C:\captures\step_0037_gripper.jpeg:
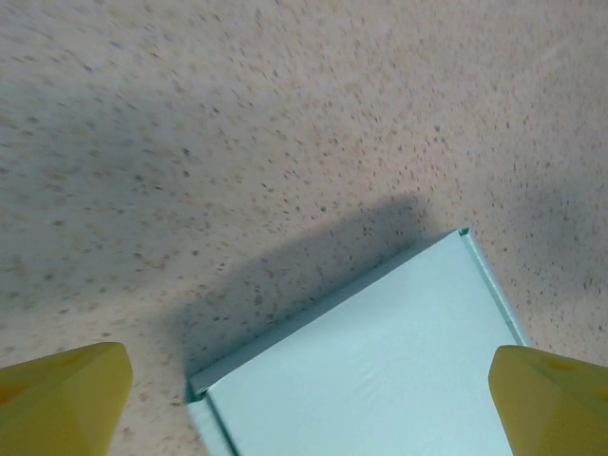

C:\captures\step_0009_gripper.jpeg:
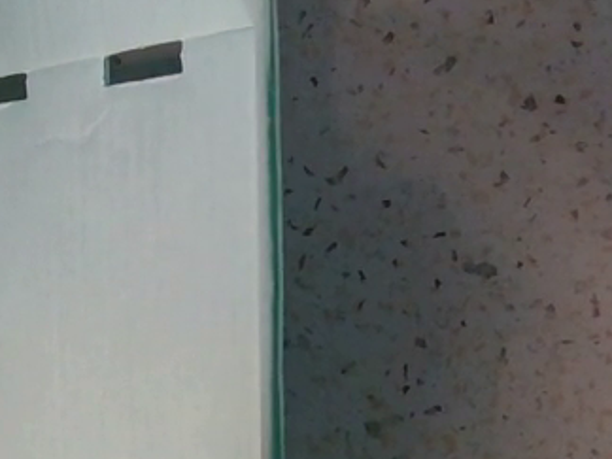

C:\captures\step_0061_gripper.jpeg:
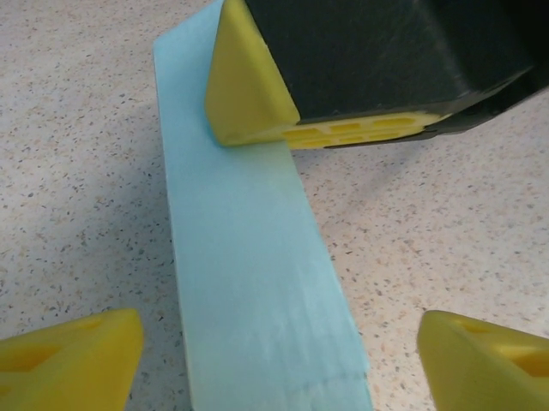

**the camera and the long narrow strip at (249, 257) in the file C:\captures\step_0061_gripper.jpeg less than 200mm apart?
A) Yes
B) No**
A)

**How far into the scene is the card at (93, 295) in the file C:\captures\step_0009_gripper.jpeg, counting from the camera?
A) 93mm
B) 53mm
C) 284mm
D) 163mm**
D)

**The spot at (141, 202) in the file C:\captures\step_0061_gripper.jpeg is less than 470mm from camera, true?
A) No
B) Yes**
B)

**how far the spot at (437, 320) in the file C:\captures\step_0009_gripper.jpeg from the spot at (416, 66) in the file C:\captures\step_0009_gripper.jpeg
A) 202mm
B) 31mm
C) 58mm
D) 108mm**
C)

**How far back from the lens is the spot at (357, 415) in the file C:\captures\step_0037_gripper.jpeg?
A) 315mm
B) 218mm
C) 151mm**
C)

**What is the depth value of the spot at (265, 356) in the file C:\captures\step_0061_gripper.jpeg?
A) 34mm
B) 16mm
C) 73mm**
C)

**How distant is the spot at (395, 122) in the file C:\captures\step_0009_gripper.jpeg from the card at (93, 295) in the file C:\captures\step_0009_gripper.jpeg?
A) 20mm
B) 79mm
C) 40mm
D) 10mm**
B)

